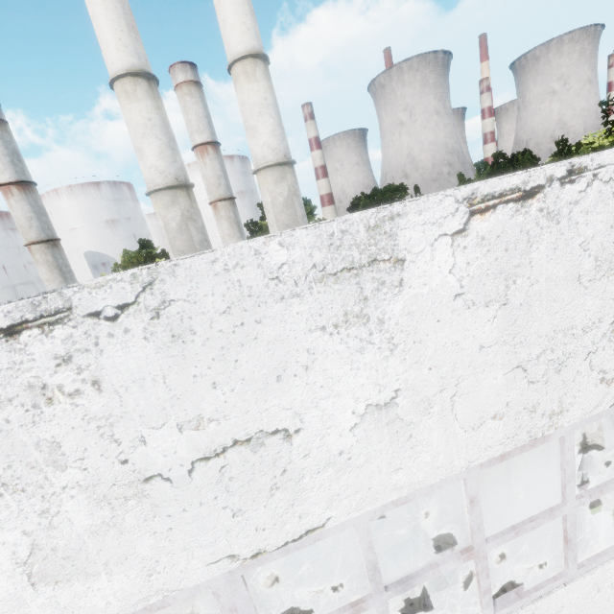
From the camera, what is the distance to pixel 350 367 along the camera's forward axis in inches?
106

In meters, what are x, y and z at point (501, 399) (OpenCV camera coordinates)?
(2.01, 0.96, 3.17)

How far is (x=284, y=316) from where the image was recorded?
2471 millimetres

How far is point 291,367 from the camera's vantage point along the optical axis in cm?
257

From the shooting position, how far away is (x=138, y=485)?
248cm

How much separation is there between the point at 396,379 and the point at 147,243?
26246 mm

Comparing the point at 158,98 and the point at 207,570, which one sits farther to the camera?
the point at 158,98

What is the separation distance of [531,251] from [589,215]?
27.8 inches

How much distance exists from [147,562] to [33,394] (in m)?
1.74

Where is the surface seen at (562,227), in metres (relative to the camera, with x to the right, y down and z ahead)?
(2.43, -0.75, 2.91)

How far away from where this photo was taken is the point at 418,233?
2.59 metres

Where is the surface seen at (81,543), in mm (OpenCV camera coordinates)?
(-1817, 1902, 2469)

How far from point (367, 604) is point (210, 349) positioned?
342 centimetres

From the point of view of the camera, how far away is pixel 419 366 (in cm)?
286

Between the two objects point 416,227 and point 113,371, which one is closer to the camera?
point 113,371

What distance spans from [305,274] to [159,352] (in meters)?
1.26

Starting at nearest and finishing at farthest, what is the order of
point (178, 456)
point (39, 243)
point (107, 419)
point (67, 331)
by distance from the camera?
point (67, 331), point (107, 419), point (178, 456), point (39, 243)

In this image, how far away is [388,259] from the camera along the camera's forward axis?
257 cm

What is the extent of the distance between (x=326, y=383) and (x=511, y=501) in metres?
8.50

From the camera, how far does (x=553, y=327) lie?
3.13m

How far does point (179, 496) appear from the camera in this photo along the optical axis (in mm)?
2580

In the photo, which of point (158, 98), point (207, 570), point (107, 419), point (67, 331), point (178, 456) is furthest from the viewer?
point (158, 98)

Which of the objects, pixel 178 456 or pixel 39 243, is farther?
pixel 39 243
